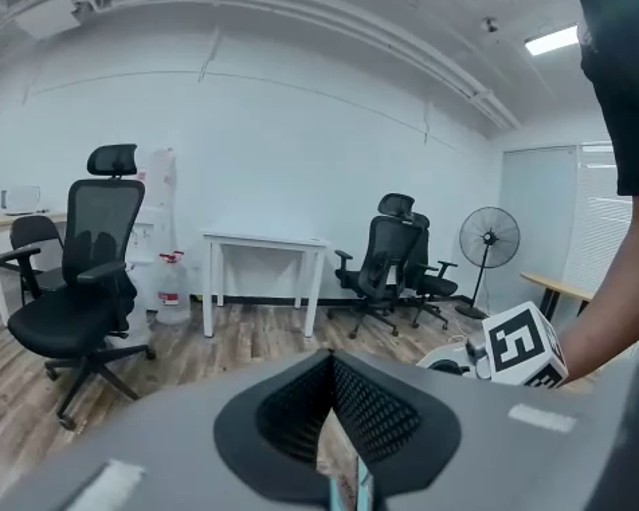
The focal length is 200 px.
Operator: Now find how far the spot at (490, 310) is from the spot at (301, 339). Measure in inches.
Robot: Just about 104.0 in.
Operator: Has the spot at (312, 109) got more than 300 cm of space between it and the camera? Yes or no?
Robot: No
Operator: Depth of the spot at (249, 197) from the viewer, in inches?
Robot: Estimated at 67.1 in.
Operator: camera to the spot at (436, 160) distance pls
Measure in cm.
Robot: The camera is 212.6 cm from the spot at (436, 160).
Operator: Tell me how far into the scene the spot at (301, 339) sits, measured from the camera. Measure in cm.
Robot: Somewhere near 150.0 cm.
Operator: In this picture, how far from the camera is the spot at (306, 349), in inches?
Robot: The depth is 54.9 in.
